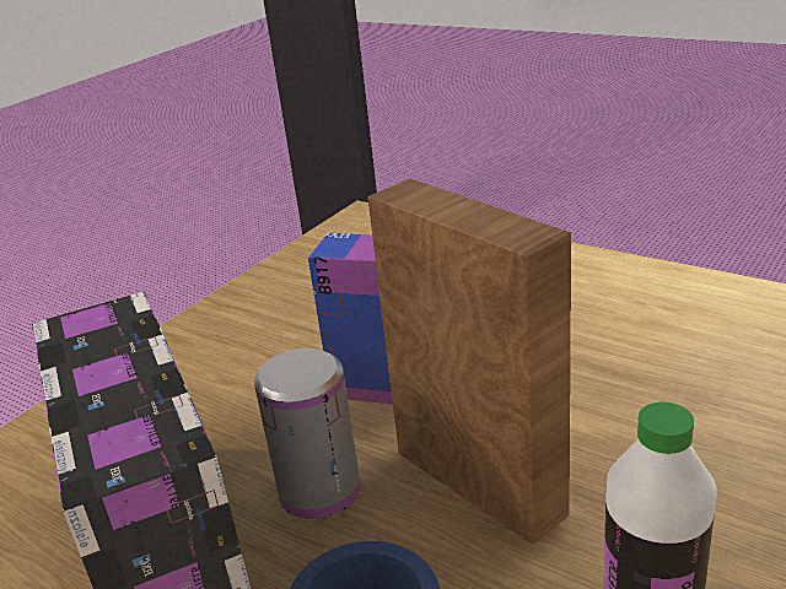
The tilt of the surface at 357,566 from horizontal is 90 degrees.
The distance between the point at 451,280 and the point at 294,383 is 0.14 m.
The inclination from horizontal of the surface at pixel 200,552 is 90 degrees.
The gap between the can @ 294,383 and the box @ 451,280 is 0.04 m.
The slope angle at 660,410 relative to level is 0 degrees.
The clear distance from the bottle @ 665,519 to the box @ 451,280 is 0.06 m.
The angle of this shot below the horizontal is 30 degrees.
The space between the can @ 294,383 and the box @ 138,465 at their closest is 0.05 m.
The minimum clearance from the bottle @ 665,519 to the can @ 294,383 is 0.20 m.
